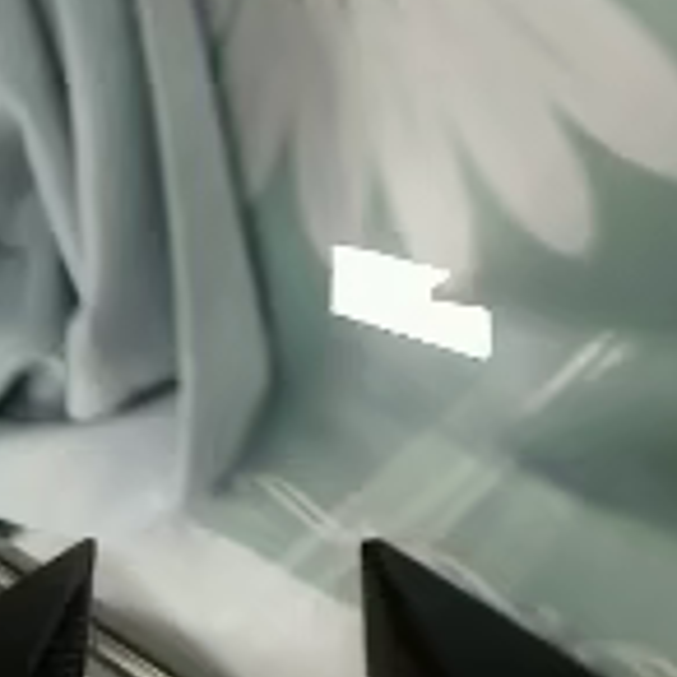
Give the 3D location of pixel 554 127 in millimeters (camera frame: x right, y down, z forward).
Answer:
(28, -27, 143)

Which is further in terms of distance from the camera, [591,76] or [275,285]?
[275,285]

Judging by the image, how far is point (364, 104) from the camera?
6.31 inches

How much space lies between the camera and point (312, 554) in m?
0.22

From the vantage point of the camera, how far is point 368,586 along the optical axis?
18.8 cm

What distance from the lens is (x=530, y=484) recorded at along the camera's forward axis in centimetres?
17.5

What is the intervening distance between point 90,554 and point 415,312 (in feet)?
0.23

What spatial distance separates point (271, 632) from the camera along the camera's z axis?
25.0cm

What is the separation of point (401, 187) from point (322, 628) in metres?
0.11

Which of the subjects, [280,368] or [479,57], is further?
[280,368]

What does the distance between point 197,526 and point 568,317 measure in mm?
124

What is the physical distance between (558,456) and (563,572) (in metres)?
0.02

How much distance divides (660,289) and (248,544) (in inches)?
4.91

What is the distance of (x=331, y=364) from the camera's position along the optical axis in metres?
0.19

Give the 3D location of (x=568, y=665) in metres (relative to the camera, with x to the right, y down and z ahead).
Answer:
(0.030, 0.043, 0.143)

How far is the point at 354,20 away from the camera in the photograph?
0.15 m

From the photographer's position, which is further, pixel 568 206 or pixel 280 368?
pixel 280 368

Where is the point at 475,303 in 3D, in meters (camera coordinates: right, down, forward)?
(0.021, -0.005, 0.165)

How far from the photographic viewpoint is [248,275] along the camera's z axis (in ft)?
0.63

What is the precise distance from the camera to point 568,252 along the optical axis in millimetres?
150
